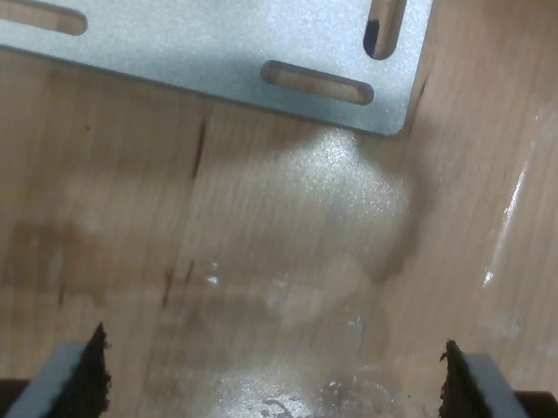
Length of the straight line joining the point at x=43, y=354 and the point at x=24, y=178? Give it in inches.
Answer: I get 1.9 in.
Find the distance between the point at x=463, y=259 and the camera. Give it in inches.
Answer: 7.3 in.
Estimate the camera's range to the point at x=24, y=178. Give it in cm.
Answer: Approximately 16.4 cm.
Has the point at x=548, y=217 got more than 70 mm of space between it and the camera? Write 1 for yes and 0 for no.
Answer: 1
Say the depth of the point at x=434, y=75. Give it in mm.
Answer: It's 176 mm away.
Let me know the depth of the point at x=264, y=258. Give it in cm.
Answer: The point at x=264, y=258 sits about 17.6 cm away.
